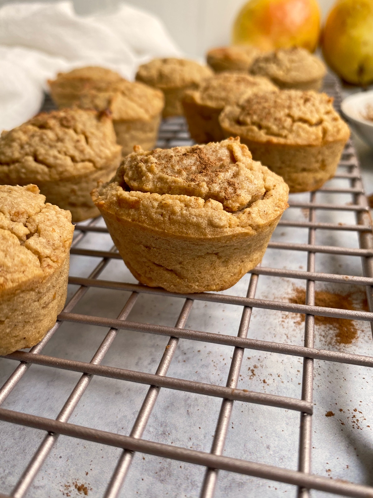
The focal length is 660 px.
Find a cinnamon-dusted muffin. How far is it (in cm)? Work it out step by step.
Pixel: (192, 214)
Opposite edges: (107, 222), (286, 205)
Span in pixels = sqrt((286 - 107)**2 + (222 - 205)**2) = 180 px
Real span ~ 6.7 cm
Depth = focal length * real span / span in pixels = 660 * 6.7 / 180 = 24.6 cm
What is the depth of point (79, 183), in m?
0.298
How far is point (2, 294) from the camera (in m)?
0.212
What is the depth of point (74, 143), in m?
0.293
